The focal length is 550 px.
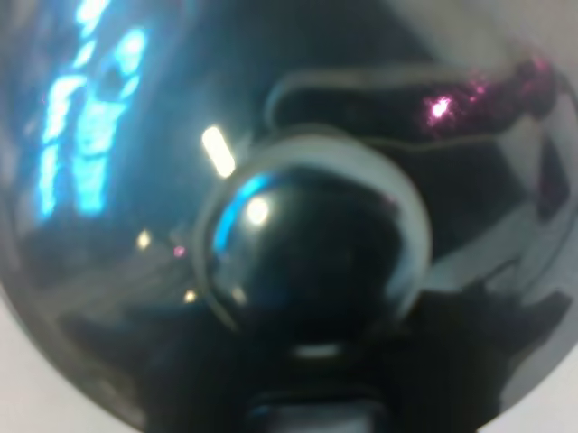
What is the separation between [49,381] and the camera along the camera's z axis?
274 mm

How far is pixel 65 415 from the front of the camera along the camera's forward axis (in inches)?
10.93

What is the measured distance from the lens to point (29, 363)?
27.0 centimetres

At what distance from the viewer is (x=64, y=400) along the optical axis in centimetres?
27.7
